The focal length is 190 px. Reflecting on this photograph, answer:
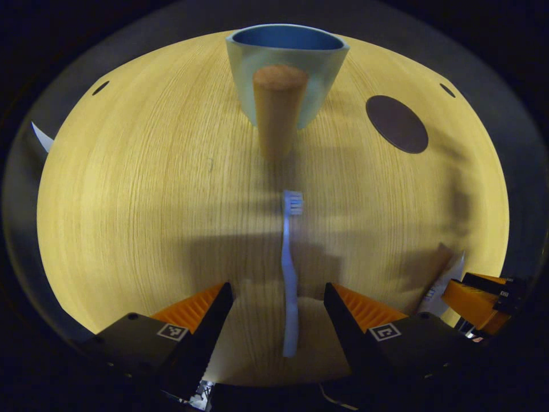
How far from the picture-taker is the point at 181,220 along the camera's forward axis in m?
0.159

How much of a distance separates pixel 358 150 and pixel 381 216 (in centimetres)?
8.3

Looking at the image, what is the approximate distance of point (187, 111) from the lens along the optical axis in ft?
0.579

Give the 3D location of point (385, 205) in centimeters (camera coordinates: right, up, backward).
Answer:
(11.7, 0.1, -16.6)

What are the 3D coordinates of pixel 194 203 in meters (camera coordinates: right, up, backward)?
(-0.076, 0.002, -0.161)

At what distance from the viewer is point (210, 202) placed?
162mm

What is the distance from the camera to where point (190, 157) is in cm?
16.8

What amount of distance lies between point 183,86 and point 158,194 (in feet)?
0.620

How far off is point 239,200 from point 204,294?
0.098 m

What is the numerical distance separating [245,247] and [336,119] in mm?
185

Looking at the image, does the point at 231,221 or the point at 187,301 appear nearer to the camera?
the point at 187,301

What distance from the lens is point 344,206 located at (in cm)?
16.5

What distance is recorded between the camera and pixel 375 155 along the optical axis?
17.4 centimetres

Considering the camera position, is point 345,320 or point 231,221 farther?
point 231,221

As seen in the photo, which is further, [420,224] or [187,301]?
[420,224]

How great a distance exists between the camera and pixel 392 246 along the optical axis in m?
0.161

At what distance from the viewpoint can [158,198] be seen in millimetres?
161

